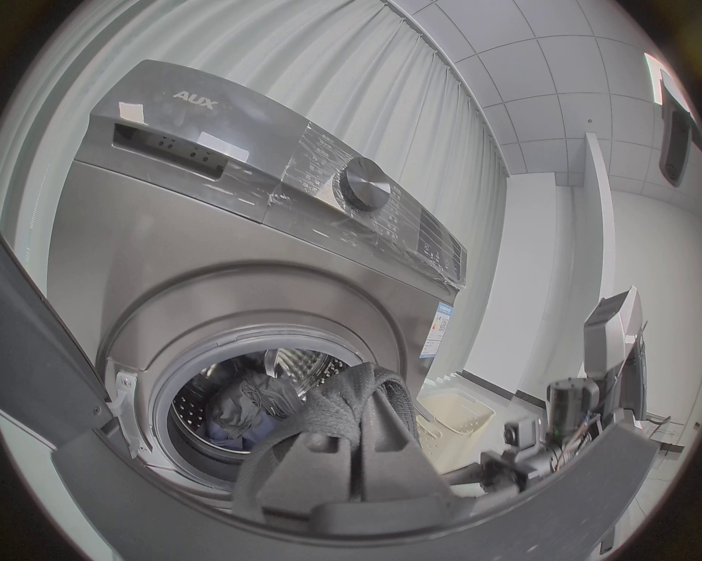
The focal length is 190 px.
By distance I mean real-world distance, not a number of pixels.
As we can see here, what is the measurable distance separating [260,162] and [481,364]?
283.0cm

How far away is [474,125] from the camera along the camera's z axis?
1.448m

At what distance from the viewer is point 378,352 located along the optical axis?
276 millimetres

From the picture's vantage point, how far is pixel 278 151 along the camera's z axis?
14.4cm

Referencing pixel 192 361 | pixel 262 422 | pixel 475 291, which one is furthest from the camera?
pixel 475 291

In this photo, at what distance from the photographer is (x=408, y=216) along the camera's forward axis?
0.247 m

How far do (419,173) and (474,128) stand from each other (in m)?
1.408

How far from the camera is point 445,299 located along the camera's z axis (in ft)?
1.103

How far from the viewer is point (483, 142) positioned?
1.620 meters

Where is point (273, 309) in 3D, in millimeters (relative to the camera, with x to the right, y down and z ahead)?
(-77, 30, 186)

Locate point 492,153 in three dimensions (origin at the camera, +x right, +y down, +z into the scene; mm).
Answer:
(1891, -1676, 1826)

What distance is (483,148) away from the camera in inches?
63.67

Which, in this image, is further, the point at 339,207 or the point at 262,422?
the point at 262,422

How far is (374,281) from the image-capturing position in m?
0.234

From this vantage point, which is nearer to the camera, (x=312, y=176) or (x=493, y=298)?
(x=312, y=176)

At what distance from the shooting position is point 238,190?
137 mm

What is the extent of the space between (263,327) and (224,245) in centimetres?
8.7

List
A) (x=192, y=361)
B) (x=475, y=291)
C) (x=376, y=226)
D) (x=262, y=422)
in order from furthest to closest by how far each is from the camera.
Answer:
(x=475, y=291)
(x=262, y=422)
(x=376, y=226)
(x=192, y=361)

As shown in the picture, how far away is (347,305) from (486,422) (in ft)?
2.915

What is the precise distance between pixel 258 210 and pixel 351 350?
19.5cm

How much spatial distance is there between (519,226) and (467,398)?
2.585m

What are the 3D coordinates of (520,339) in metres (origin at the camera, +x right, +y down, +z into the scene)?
(2.041, 0.705, 1.722)

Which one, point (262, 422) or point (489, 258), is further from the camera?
point (489, 258)
